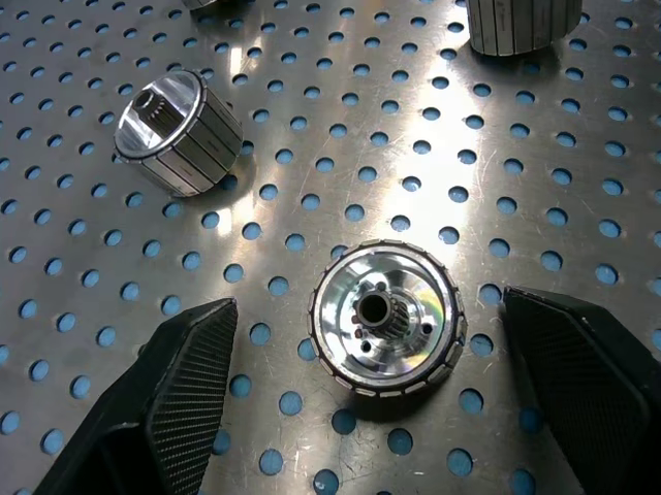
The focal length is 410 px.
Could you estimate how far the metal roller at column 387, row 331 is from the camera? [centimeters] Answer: 9.2
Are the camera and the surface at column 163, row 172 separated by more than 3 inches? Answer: yes
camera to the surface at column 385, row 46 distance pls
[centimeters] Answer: 15.9
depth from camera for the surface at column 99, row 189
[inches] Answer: 6.1
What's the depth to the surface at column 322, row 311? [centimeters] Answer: 9.9
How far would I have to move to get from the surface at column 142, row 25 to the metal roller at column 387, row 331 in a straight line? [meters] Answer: 0.189
